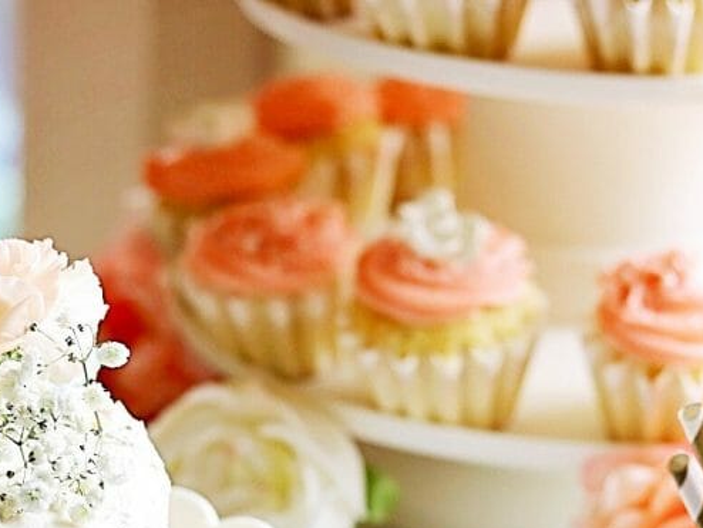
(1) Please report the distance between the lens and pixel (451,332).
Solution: 42.1 in
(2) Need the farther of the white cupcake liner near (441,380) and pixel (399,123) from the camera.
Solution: pixel (399,123)
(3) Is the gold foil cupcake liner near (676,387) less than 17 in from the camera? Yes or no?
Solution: no
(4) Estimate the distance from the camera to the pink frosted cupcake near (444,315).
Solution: 42.0 in
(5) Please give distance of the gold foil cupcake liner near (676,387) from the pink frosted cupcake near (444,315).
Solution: 3.4 in
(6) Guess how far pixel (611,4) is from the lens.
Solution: 40.8 in
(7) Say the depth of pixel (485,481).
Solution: 44.2 in
